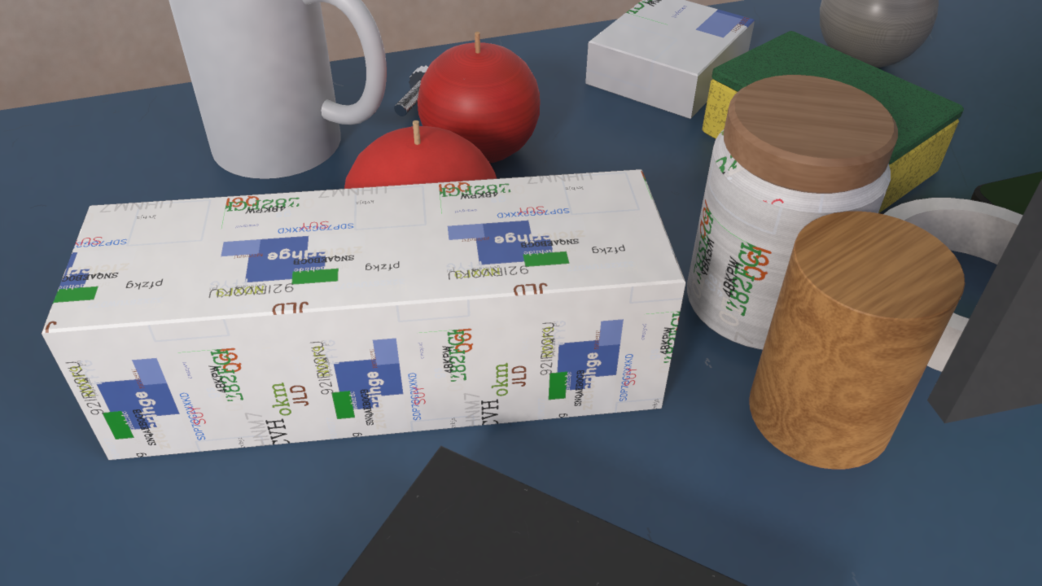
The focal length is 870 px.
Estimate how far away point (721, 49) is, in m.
0.500
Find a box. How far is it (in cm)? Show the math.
Location: (365, 311)
Edge pixels: (44, 337), (684, 279)
Apparent size = sqrt((684 - 44)**2 + (337 - 279)**2) = 643 px
Real size ~ 21.0 cm
Distance from the camera = focal length * real size / apparent size = 870 * 21.0 / 643 = 28.4 cm
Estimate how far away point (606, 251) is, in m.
0.307
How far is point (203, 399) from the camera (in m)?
0.307
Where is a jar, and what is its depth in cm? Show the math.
Location: (779, 189)
Edge pixels: (736, 342), (832, 80)
Apparent size = sqrt((832 - 736)**2 + (342 - 80)**2) = 279 px
Real size ~ 11.0 cm
Distance from the camera = focal length * real size / apparent size = 870 * 11.0 / 279 = 34.3 cm
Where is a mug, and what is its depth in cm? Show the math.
Location: (273, 80)
Edge pixels: (194, 89), (384, 89)
Apparent size = 384 - 194 = 190 px
Real size ~ 9.3 cm
Distance from the camera = focal length * real size / apparent size = 870 * 9.3 / 190 = 42.6 cm
